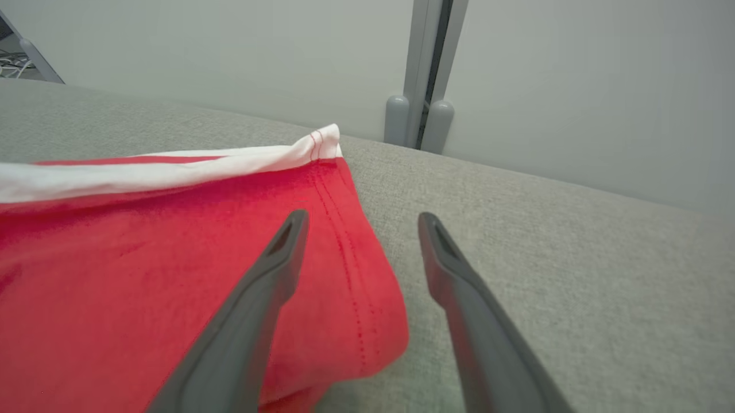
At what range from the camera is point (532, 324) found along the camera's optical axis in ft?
0.417

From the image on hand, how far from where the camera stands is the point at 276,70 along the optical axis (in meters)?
0.472

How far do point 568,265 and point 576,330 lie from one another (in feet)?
0.115

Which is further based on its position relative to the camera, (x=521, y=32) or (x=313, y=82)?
(x=313, y=82)

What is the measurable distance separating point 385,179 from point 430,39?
0.260m

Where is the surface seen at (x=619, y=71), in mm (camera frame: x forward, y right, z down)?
(327, 308, -159)

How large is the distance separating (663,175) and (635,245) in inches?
15.11

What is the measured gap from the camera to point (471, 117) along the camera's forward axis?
0.429m

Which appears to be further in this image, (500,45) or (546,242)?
(500,45)

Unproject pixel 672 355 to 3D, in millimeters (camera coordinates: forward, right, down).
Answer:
(121, 143, 71)

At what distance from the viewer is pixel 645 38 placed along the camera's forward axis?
0.294m

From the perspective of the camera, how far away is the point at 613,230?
0.533 feet

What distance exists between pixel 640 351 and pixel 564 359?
39mm

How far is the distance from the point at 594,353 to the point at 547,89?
0.357 m

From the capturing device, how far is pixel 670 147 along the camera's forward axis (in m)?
0.369

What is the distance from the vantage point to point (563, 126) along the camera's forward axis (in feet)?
1.309

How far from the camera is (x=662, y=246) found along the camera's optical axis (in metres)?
0.160

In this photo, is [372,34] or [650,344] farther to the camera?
[372,34]

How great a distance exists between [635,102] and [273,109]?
1.840 feet

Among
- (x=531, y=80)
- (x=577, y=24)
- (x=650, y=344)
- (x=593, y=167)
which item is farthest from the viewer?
(x=593, y=167)

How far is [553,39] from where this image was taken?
32.2 cm

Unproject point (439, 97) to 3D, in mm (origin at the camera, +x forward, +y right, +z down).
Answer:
(406, 107, -152)

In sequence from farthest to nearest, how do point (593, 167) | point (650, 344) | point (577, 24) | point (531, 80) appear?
1. point (593, 167)
2. point (531, 80)
3. point (577, 24)
4. point (650, 344)
